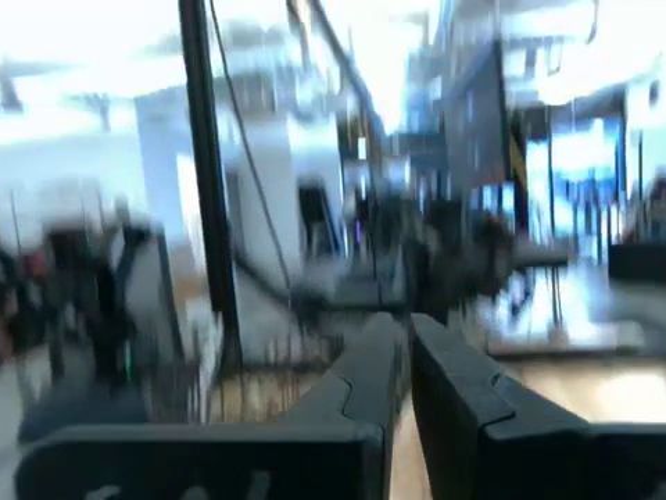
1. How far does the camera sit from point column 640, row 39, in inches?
142.3
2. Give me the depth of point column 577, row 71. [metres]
3.778
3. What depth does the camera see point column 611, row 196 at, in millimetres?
4021
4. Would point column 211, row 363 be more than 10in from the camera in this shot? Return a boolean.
True
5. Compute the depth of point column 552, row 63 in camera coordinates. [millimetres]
3790
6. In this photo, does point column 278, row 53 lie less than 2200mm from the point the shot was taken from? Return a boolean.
False
